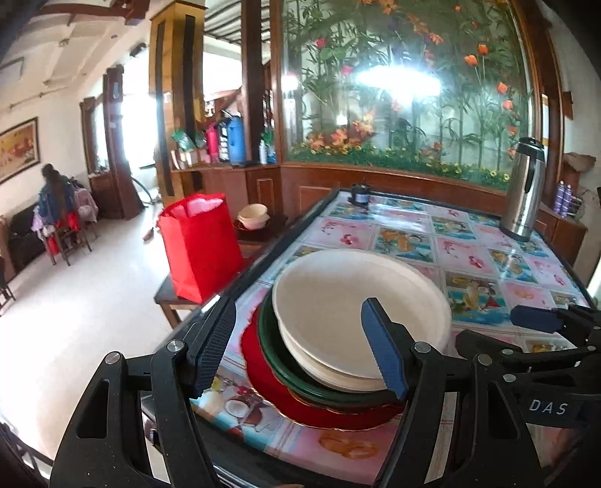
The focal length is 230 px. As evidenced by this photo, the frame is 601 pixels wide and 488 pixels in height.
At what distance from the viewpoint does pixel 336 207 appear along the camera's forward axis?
65.0cm

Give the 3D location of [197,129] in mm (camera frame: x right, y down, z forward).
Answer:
(-931, -1083, 1804)

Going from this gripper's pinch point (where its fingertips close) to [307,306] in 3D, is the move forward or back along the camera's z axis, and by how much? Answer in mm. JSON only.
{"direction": "forward", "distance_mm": 53}

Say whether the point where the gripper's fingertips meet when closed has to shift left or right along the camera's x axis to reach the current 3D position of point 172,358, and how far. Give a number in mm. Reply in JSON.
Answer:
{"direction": "left", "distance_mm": 42}

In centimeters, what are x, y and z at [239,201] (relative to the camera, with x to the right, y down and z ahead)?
(-40.9, -31.4, 157.5)

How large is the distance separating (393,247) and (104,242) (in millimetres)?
3197

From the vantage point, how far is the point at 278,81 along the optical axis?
1226 millimetres

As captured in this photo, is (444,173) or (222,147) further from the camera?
(222,147)

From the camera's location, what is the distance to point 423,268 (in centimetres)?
37.3

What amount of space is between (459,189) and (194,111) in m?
2.206

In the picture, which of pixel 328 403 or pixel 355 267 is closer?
pixel 328 403

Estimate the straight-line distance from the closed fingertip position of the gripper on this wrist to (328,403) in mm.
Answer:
78

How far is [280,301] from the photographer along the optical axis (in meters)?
0.165

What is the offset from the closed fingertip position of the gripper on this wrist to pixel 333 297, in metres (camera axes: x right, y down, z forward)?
(0.032, 0.011, 0.073)

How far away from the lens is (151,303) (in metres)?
1.338

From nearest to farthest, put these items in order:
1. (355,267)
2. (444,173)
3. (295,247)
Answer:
1. (355,267)
2. (295,247)
3. (444,173)

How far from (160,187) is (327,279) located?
2309 millimetres

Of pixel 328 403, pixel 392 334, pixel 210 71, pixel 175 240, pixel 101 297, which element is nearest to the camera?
pixel 392 334

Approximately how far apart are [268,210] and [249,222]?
537 millimetres

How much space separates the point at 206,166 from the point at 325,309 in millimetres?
1739

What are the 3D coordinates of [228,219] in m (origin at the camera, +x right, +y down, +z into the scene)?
(-0.220, -0.085, 0.713)

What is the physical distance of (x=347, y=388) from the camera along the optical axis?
130 millimetres

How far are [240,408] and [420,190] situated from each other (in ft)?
4.590

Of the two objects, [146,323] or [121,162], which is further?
[121,162]

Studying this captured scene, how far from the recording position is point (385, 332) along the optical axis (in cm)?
8.4

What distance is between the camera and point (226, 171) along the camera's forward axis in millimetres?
1489

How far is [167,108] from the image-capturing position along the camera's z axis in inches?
59.41
